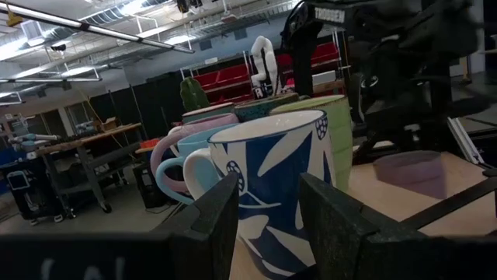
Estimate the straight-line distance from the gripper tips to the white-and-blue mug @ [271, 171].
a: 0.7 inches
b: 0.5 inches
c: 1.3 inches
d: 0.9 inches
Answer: c: 1.3 inches
